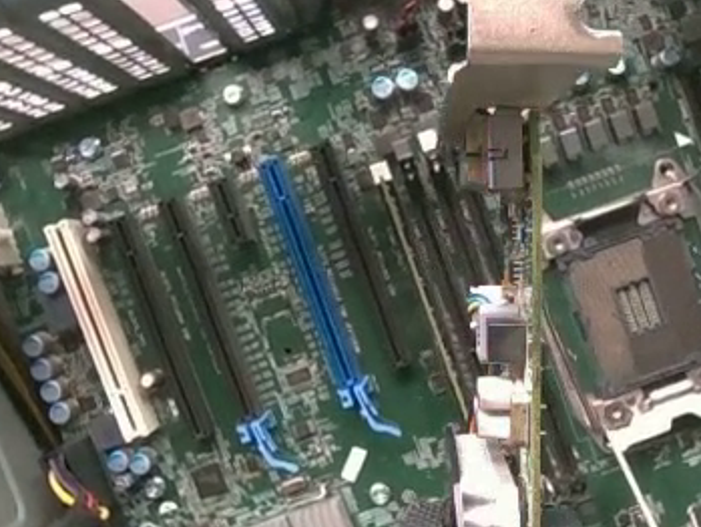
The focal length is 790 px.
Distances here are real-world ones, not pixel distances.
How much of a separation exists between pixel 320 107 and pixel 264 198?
0.134 ft

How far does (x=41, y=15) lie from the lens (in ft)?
0.72

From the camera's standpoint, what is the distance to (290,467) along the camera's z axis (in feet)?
0.97

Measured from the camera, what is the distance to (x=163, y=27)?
0.26 m

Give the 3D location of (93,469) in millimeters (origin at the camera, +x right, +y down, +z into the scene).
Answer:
(-96, 78, 309)

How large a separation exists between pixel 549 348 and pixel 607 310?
27 mm

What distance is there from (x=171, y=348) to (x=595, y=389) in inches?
6.44

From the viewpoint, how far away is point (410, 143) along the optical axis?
0.29m

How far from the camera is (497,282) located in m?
0.30

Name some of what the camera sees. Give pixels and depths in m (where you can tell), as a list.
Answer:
- motherboard (308,338): 0.311 m
- gpu (509,298)

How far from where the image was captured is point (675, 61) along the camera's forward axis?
29.3 centimetres

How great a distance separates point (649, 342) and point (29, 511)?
0.24m

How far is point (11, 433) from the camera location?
0.30 m

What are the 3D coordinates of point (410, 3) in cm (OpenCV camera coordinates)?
(2.2, -9.1, 28.0)

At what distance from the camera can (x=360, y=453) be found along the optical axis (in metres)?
0.31
